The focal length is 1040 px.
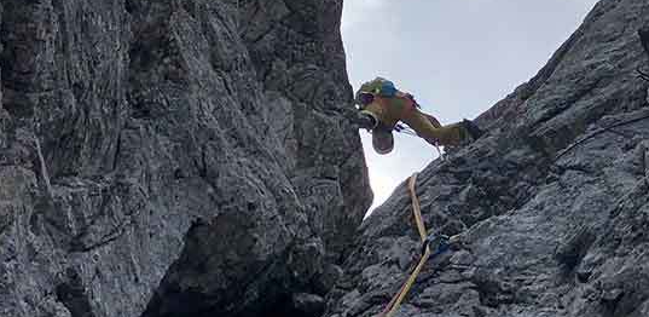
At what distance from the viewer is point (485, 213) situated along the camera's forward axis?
12.2 metres

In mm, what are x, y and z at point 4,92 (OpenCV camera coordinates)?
(-2454, -508, 8211)

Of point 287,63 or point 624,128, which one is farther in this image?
point 287,63

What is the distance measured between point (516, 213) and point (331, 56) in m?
5.23

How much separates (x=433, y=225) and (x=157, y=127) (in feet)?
11.9

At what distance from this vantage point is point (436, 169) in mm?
13788

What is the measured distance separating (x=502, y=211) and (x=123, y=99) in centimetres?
454

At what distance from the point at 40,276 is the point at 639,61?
7476 mm

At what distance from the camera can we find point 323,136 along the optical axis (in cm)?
1466

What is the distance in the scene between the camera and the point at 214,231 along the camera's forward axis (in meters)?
11.1

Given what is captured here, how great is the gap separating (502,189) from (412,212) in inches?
52.2

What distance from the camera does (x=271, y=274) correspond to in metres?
12.5

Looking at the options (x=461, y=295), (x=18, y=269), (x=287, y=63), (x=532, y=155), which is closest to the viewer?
(x=18, y=269)

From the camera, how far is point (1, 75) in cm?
819

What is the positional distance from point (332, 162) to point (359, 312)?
376 centimetres

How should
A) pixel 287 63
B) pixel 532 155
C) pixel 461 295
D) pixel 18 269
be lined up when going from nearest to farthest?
pixel 18 269 < pixel 461 295 < pixel 532 155 < pixel 287 63

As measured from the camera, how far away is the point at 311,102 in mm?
14776

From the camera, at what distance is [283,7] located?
1476 centimetres

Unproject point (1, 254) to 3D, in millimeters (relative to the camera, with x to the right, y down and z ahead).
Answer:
(-2325, 693, 7741)

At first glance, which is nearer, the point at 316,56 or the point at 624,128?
the point at 624,128

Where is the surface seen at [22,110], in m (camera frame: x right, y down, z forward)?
(-2.34, -0.37, 8.31)

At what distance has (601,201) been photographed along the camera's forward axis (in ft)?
33.5

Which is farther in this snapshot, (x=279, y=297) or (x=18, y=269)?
(x=279, y=297)
